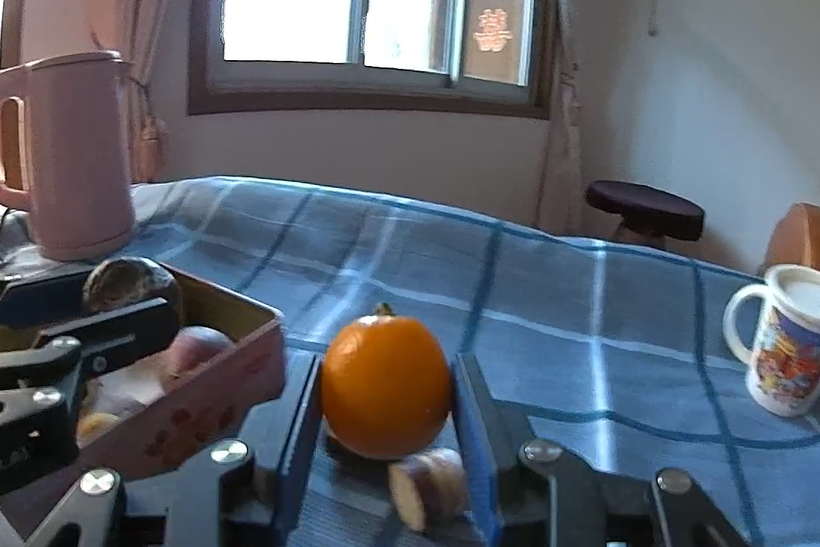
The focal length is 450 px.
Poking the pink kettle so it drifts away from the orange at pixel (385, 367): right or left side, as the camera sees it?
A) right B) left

A) right

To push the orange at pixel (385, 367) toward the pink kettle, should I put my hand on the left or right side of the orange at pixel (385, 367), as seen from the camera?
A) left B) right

B) right

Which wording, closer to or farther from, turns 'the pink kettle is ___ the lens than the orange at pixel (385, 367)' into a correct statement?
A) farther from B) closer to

A) farther from

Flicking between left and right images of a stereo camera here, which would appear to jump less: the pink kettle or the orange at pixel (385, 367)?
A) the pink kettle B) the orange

A) the pink kettle

